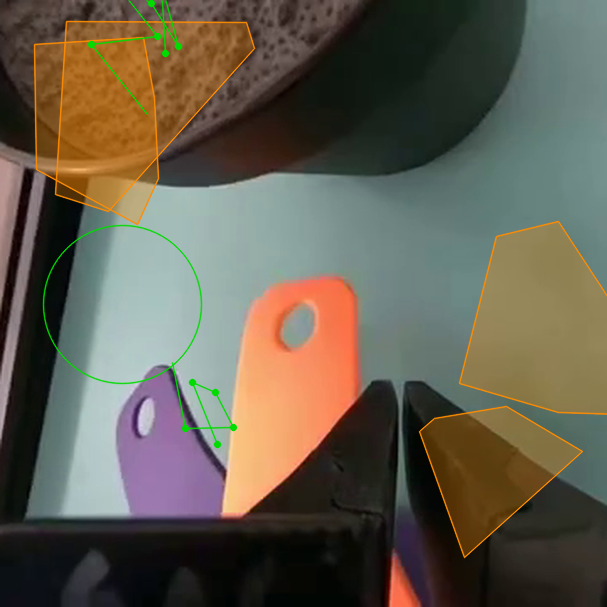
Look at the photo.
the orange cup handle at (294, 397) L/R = Left.
